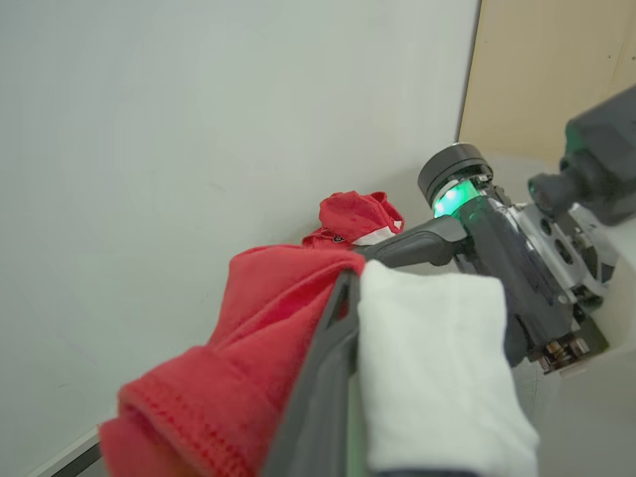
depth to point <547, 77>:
138.1 centimetres
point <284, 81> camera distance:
74.1 centimetres
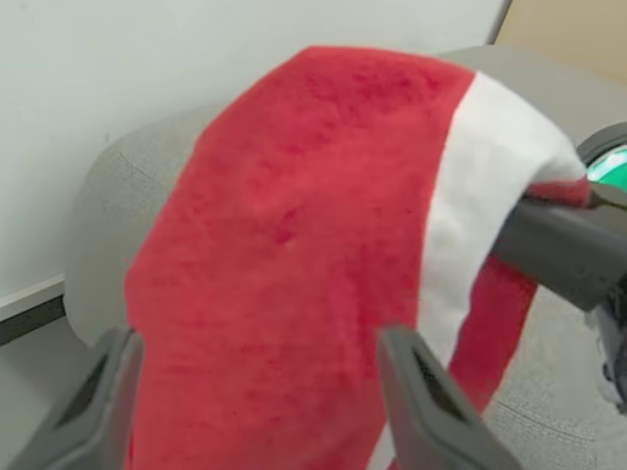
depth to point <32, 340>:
76.3 centimetres
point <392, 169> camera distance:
15.4 centimetres
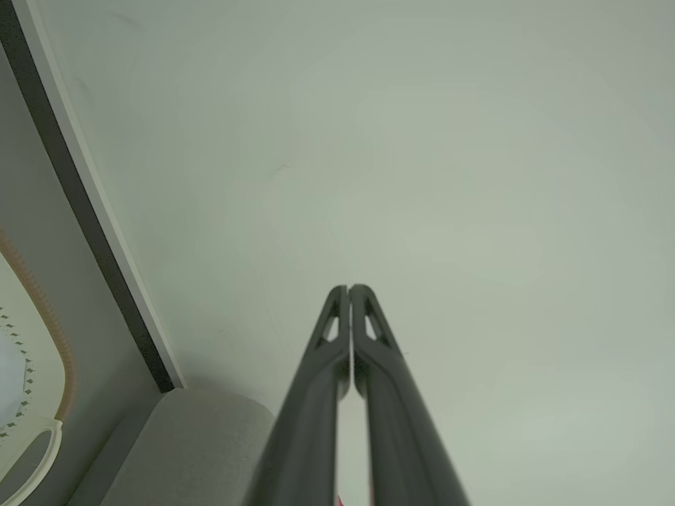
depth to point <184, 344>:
76.5 centimetres
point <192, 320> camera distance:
72.6 centimetres
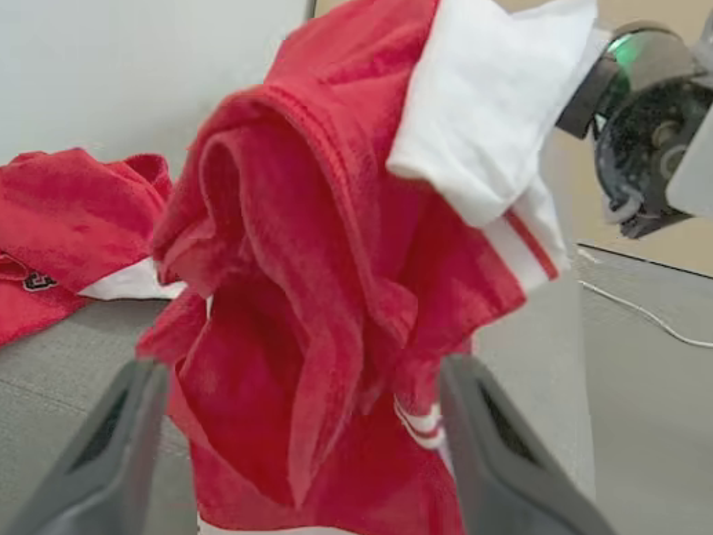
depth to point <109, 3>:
87.1 centimetres
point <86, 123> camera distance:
88.6 centimetres
